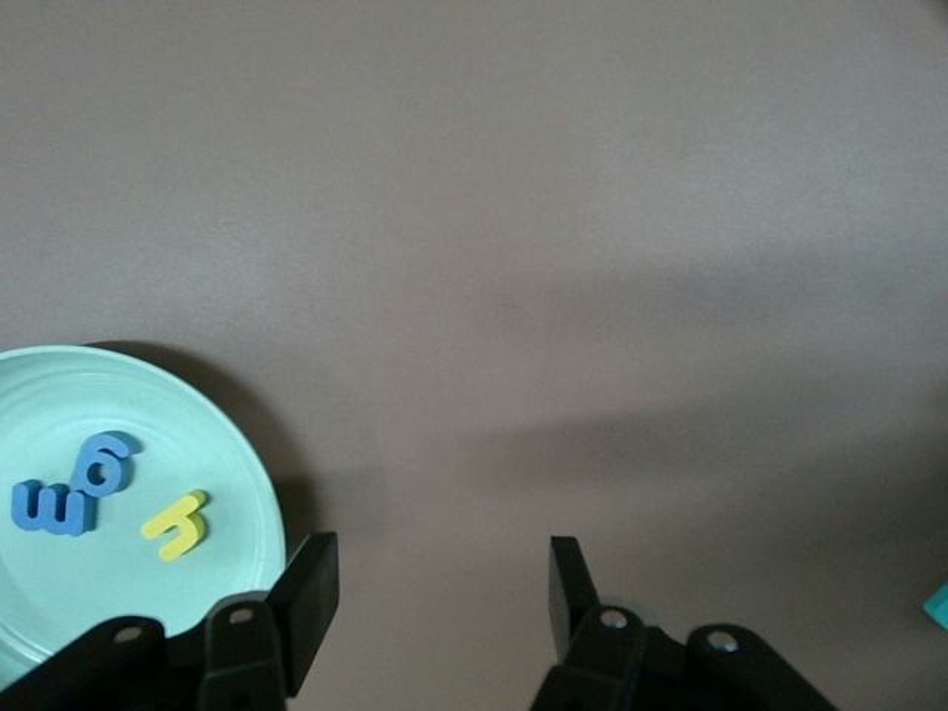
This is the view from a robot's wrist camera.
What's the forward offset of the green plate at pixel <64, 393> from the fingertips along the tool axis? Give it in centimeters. 12.1 cm forward.
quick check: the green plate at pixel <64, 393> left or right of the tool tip I'm going with left.
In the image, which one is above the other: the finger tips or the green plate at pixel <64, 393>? In the image, the green plate at pixel <64, 393> is above the finger tips.
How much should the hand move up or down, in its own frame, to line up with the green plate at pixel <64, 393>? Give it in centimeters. It's 3.6 cm up.
